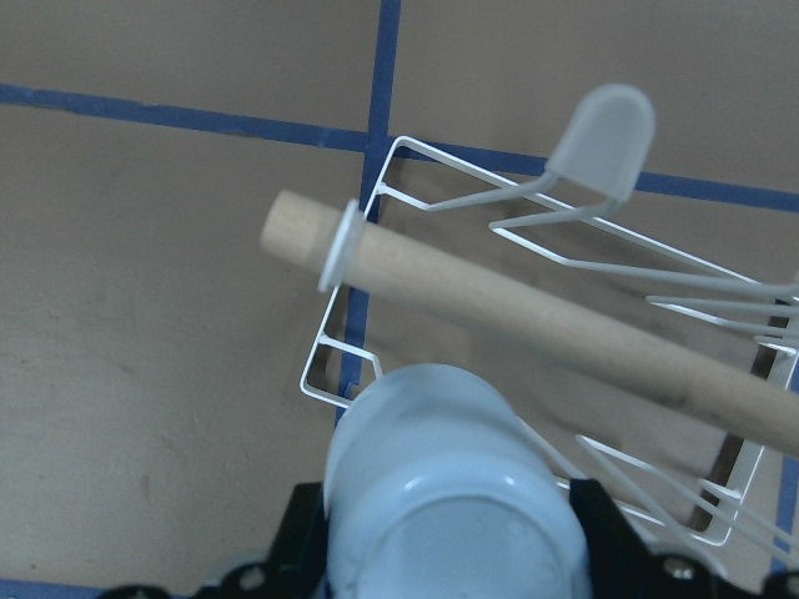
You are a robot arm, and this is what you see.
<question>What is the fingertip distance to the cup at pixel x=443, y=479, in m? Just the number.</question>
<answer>0.033</answer>
